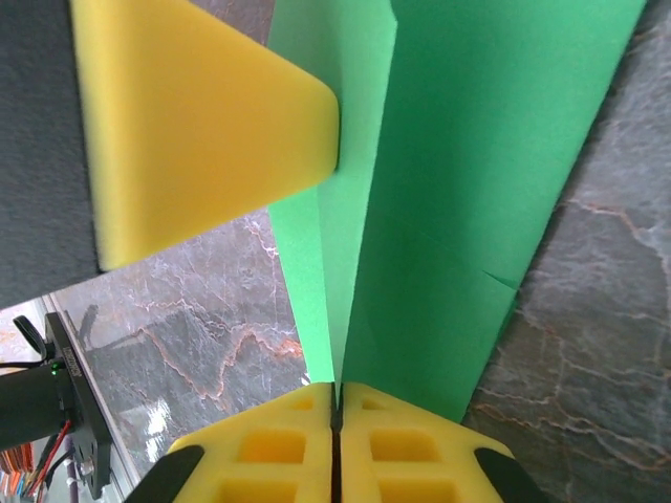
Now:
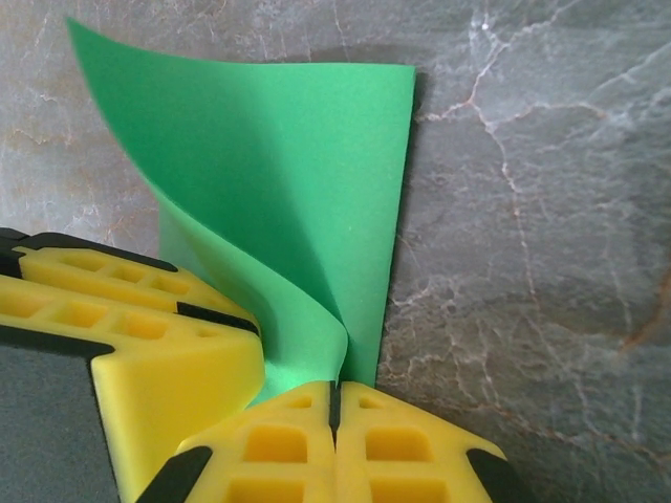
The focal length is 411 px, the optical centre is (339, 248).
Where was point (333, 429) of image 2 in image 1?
on the gripper
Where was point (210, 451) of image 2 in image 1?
on the gripper
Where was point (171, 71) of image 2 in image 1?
out of view
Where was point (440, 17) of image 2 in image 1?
out of view
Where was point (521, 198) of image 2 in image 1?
out of view
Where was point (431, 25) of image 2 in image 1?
out of view
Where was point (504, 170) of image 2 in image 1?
out of view
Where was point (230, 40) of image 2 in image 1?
out of view
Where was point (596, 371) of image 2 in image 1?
out of view
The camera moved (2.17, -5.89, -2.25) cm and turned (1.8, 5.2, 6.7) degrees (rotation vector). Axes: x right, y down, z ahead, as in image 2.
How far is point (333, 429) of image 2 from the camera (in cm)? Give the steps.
In image 1: it moves with the camera, so can't triangulate
Depth: about 6.9 cm
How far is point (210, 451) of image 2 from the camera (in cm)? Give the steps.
In image 1: it moves with the camera, so can't triangulate
Depth: about 6.2 cm
